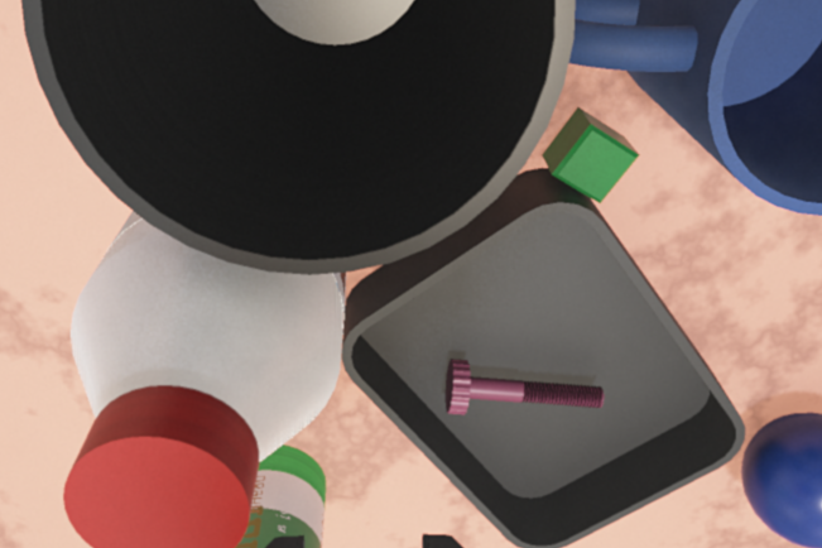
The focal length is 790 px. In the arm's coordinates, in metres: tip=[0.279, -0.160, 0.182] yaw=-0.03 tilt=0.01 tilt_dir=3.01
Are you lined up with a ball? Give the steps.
Ball: pixel (816, 481)
Spot straight below the gripper: (368, 234)
Error right in the picture ≈ 0.151 m
Error up in the picture ≈ -0.071 m
Picture right, in the arm's axes = (cos(yaw), sin(yaw)) = (cos(-0.03), sin(-0.03)) = (1.000, -0.030)
Picture up, in the arm's axes = (-sin(yaw), cos(yaw)) = (0.030, 1.000)
Move = error right * picture right + error up * picture up = 0.151 * (1.000, -0.030) + (-0.071) * (0.030, 1.000) = (0.149, -0.076) m
Target = tip + move = (0.279, -0.160) + (0.149, -0.076) = (0.428, -0.236) m
Length of the move = sqrt(0.149^2 + (-0.076)^2) = 0.167 m
Lined up (within 0.02 m)? 0.167 >= 0.02, so no
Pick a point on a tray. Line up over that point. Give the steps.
Tray: pixel (542, 335)
Spot straight below the gripper: (368, 234)
Error right in the picture ≈ 0.062 m
Error up in the picture ≈ -0.038 m
Picture right, in the arm's axes = (cos(yaw), sin(yaw)) = (cos(-0.03), sin(-0.03)) = (1.000, -0.030)
Picture up, in the arm's axes = (-sin(yaw), cos(yaw)) = (0.030, 1.000)
Move = error right * picture right + error up * picture up = 0.062 * (1.000, -0.030) + (-0.038) * (0.030, 1.000) = (0.061, -0.040) m
Target = tip + move = (0.279, -0.160) + (0.061, -0.040) = (0.340, -0.200) m
Length of the move = sqrt(0.061^2 + (-0.040)^2) = 0.073 m
Lined up before moving (within 0.02 m)? 0.073 >= 0.02, so no
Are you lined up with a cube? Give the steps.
Cube: pixel (589, 155)
Spot straight below the gripper: (368, 234)
Error right in the picture ≈ 0.065 m
Error up in the picture ≈ 0.036 m
Picture right, in the arm's axes = (cos(yaw), sin(yaw)) = (cos(-0.03), sin(-0.03)) = (1.000, -0.030)
Picture up, in the arm's axes = (-sin(yaw), cos(yaw)) = (0.030, 1.000)
Move = error right * picture right + error up * picture up = 0.065 * (1.000, -0.030) + 0.036 * (0.030, 1.000) = (0.066, 0.034) m
Target = tip + move = (0.279, -0.160) + (0.066, 0.034) = (0.345, -0.126) m
Length of the move = sqrt(0.066^2 + 0.034^2) = 0.074 m
Lined up (within 0.02 m)? 0.074 >= 0.02, so no
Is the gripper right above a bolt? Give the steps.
Bolt: pixel (512, 390)
Spot straight below the gripper: (368, 234)
Error right in the picture ≈ 0.051 m
Error up in the picture ≈ -0.053 m
Picture right, in the arm's axes = (cos(yaw), sin(yaw)) = (cos(-0.03), sin(-0.03)) = (1.000, -0.030)
Picture up, in the arm's axes = (-sin(yaw), cos(yaw)) = (0.030, 1.000)
Move = error right * picture right + error up * picture up = 0.051 * (1.000, -0.030) + (-0.053) * (0.030, 1.000) = (0.049, -0.055) m
Target = tip + move = (0.279, -0.160) + (0.049, -0.055) = (0.328, -0.215) m
Length of the move = sqrt(0.049^2 + (-0.055)^2) = 0.074 m
Lined up (within 0.02 m)? 0.074 >= 0.02, so no
